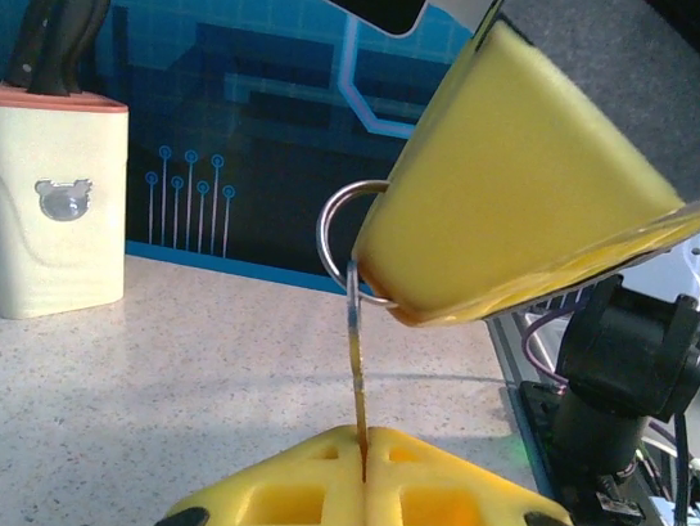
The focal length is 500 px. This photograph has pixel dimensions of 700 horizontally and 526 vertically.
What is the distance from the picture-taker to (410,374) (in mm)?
491

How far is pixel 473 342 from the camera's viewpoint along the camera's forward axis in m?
0.577

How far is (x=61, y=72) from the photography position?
0.489m

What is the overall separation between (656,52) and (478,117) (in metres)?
0.026

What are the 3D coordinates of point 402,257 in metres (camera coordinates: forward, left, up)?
(0.071, -0.007, 0.001)

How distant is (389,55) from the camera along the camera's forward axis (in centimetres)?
61.1

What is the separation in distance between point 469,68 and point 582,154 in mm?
19

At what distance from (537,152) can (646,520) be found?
0.391 meters

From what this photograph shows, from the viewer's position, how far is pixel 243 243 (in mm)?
718

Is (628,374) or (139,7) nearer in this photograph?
(628,374)

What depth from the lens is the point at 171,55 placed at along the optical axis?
0.641 meters

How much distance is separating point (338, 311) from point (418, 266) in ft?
1.743

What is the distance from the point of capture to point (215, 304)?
1.877ft

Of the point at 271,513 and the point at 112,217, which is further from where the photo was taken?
the point at 112,217

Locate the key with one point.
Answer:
[357, 367]

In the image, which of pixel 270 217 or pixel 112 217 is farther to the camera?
pixel 270 217

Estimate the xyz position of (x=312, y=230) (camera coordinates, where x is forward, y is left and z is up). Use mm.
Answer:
(700, 52, 44)

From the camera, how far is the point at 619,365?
33.0 centimetres
